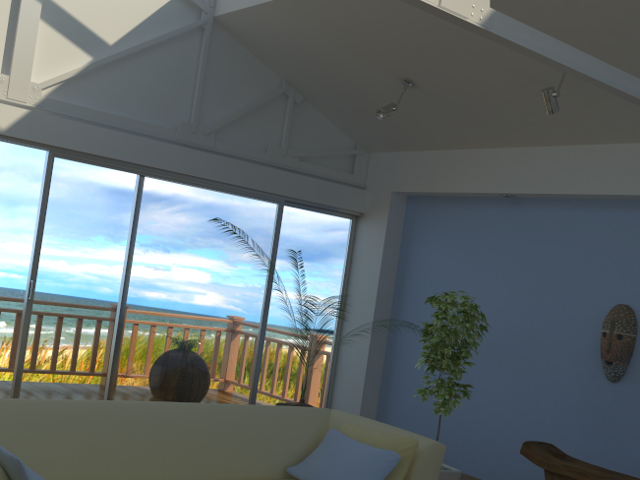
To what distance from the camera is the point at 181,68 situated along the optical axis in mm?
6729

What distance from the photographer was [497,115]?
6.32m

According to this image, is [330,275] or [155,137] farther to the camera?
[330,275]

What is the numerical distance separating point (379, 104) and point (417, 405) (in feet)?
8.25

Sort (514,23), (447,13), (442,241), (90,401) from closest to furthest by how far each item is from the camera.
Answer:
(447,13) < (514,23) < (90,401) < (442,241)

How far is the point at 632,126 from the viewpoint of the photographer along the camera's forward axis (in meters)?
5.69

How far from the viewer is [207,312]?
6954mm

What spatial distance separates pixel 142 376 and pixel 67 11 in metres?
2.71

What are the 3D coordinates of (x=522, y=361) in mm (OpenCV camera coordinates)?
(1526, 915, 6543)

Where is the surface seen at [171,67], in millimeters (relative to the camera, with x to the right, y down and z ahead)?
(-1129, -1310, 6678)

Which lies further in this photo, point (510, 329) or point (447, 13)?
point (510, 329)

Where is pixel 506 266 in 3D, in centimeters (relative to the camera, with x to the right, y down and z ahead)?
(145, 20, 679)

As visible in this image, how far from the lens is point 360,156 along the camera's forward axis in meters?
7.84

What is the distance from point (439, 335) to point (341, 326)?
7.74 feet

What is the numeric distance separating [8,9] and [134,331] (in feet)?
7.98

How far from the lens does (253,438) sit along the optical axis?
4.26 metres

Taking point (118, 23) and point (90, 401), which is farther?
point (118, 23)

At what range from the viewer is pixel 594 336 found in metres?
6.11

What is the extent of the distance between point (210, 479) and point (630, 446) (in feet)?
10.2

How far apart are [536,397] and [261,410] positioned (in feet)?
9.01

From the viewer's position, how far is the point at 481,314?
5.76 metres

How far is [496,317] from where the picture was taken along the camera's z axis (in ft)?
22.3

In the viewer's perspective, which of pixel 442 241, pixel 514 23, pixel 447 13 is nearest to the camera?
pixel 447 13
